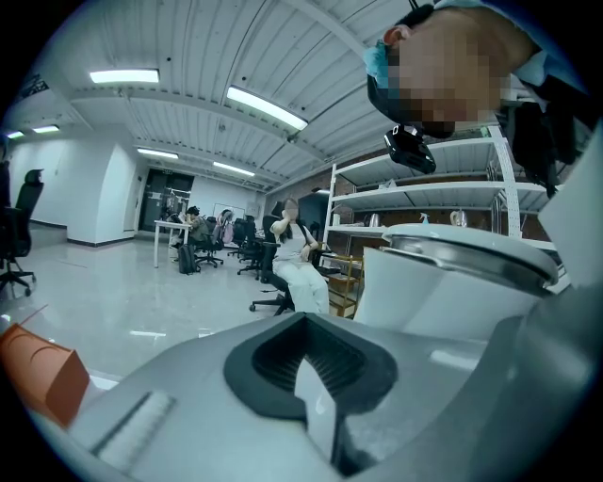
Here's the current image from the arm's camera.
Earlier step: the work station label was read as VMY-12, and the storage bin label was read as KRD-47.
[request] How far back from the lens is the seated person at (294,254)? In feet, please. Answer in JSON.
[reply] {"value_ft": 4.2}
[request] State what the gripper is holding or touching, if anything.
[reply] The gripper doesn't appear to be clearly holding anything, though it can't be told for certain whether it is touching the grey surface.
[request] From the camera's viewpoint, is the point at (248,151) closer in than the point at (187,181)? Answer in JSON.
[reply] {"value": true}
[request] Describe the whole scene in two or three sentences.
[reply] A wide fisheye view shows a bright indoor workspace with a glossy pale floor, a white ribbed ceiling and long ceiling lights. Several people are in the room, some of them seated on office chairs, and one person leans in close at the top right with a blurred face. White shelving stands on the right, and a grey surface with a dark recess fills the foreground.
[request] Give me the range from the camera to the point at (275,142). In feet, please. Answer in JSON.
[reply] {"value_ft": 8.9}
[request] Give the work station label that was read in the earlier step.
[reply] The work station label was VMY-12.
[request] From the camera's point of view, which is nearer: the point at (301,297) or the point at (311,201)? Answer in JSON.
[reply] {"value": "point at (301,297)"}
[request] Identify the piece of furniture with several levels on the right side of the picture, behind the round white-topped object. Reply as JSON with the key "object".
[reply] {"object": "white shelving unit"}
